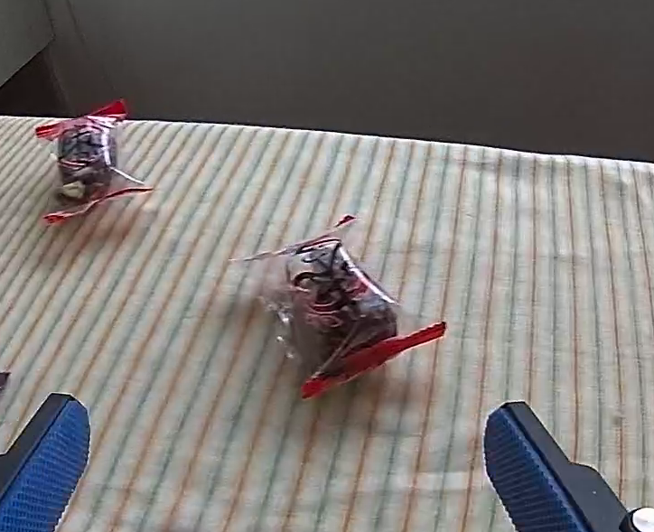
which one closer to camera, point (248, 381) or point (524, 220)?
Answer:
point (248, 381)
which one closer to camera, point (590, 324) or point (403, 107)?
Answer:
point (590, 324)
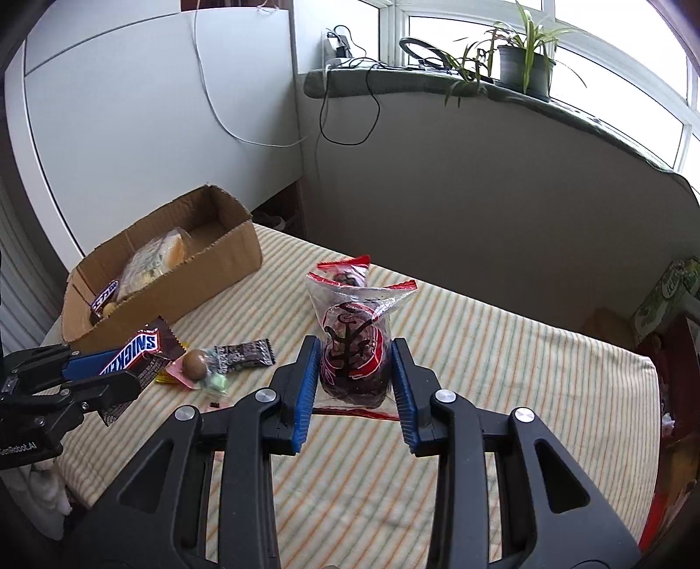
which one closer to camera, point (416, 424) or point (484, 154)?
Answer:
point (416, 424)
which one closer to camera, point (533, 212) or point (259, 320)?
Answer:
point (259, 320)
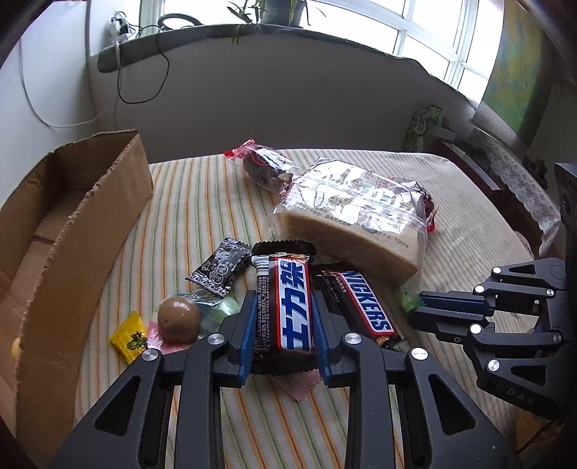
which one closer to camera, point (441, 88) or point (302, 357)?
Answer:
point (302, 357)
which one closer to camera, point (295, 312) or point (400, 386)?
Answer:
point (400, 386)
